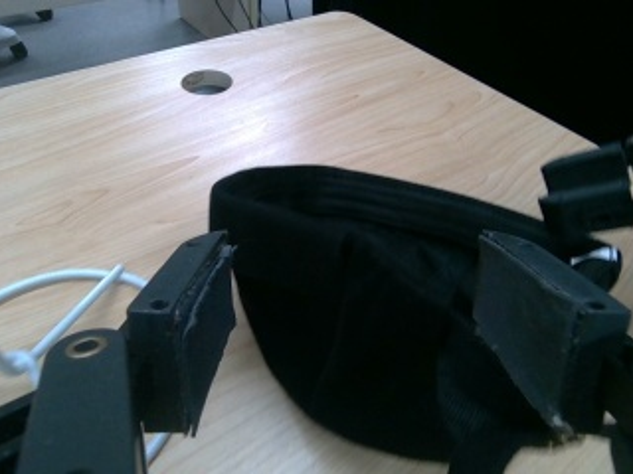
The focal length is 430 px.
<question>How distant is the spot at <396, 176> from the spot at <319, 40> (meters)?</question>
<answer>About 0.250 meters, straight-line.</answer>
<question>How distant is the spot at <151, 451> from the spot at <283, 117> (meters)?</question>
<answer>About 0.287 meters, straight-line.</answer>
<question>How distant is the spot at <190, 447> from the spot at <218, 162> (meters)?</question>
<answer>About 0.211 meters, straight-line.</answer>
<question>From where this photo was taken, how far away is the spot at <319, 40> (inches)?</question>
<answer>Close to 19.8 inches.</answer>
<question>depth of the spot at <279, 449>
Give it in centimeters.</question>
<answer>Its depth is about 19.9 centimeters.</answer>
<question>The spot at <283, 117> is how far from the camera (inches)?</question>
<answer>Depth: 15.2 inches.</answer>
